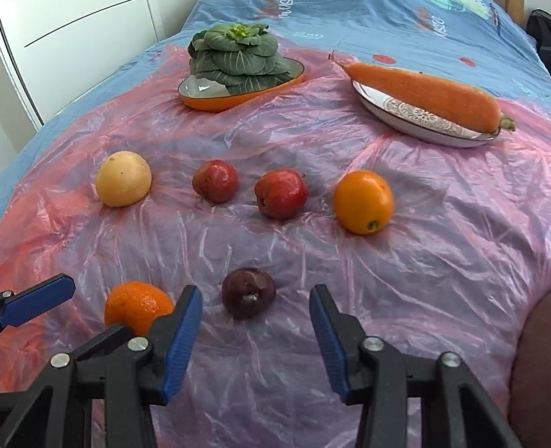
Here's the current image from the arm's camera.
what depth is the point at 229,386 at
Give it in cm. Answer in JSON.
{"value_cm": 11.8}
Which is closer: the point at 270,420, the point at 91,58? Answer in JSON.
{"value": "point at 270,420"}
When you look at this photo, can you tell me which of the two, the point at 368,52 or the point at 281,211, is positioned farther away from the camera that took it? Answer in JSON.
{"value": "point at 368,52"}
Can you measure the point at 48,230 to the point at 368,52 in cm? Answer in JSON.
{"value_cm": 53.5}
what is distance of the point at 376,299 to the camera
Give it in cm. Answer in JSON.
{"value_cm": 13.9}
